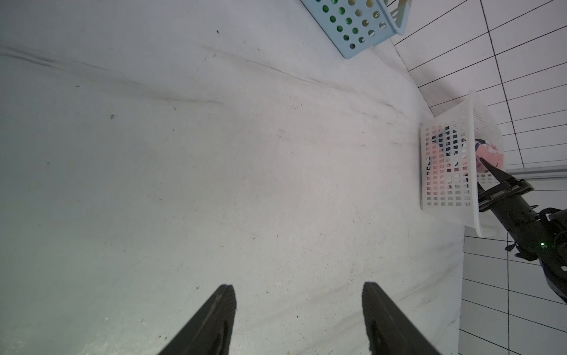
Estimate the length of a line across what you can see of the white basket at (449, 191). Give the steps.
True span ~ 22.2 cm
Opposite edges: (461, 103), (463, 224)
Span in the image = sqrt((463 - 461)**2 + (224 - 103)**2) = 121 px
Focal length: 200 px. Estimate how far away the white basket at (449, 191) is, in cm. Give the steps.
Depth = focal length * true span / span in the image = 200 * 22.2 / 121 = 36.7 cm
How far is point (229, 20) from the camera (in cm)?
20.3
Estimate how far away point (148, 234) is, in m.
0.15
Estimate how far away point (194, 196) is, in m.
0.17
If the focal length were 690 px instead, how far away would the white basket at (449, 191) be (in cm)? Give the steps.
Depth = focal length * true span / span in the image = 690 * 22.2 / 121 = 126.6 cm
